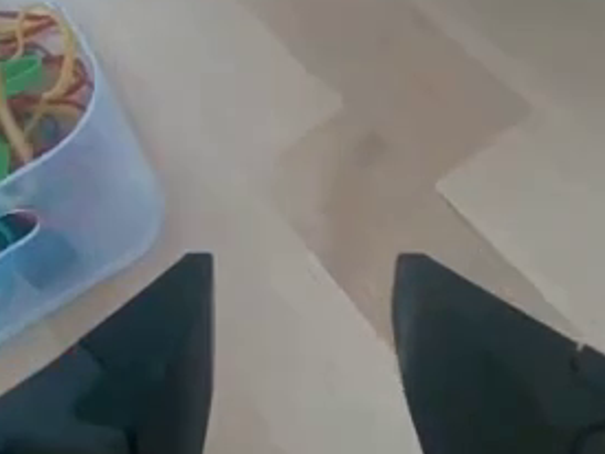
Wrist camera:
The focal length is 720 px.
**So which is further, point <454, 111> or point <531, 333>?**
Point <454, 111>

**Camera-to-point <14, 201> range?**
202 millimetres

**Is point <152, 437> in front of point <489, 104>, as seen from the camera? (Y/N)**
Y

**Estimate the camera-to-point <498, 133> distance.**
259 millimetres

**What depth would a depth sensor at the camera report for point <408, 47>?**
285 millimetres

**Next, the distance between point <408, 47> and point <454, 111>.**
37 millimetres

